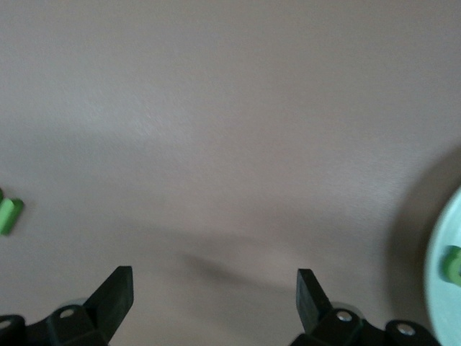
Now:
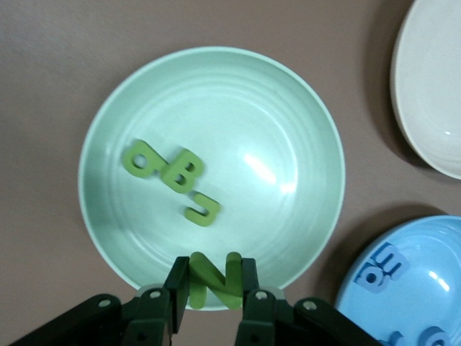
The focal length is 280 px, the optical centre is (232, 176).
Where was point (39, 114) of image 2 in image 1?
[339, 242]
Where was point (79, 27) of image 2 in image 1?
[361, 150]
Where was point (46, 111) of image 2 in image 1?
[344, 237]
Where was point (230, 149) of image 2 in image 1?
out of view
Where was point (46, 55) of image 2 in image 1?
[337, 185]
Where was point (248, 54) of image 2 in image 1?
out of view
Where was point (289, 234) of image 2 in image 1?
out of view
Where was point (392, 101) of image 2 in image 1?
out of view
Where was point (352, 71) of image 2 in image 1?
out of view
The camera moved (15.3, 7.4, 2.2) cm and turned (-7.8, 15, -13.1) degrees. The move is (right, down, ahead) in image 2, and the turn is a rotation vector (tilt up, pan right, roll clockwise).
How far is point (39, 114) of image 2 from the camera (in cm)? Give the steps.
Same point in image 1: (339, 242)
Lens distortion: small
Corrected for the turn = (339, 242) rotated by (7.8, -15, 13.1) degrees = (248, 213)
Disparity in x = 248 - 39 = 209 px
Pixels from centre = 248 - 232 = 16 px
Depth = (focal length * move right - pixels from centre * move ahead) / disparity = (280 * 15.3 - 16 * 2.2) / 209 = (4284 - 35.2) / 209 = 4248.8 / 209 = 20.3 cm
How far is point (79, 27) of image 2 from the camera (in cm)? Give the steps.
Same point in image 1: (361, 150)
Lens distortion: small
Corrected for the turn = (361, 150) rotated by (7.8, -15, 13.1) degrees = (288, 135)
Disparity in x = 288 - 79 = 209 px
Pixels from centre = 288 - 232 = 56 px
Depth = (focal length * move right - pixels from centre * move ahead) / disparity = (280 * 15.3 - 56 * 2.2) / 209 = (4284 - 123.2) / 209 = 4160.8 / 209 = 19.9 cm
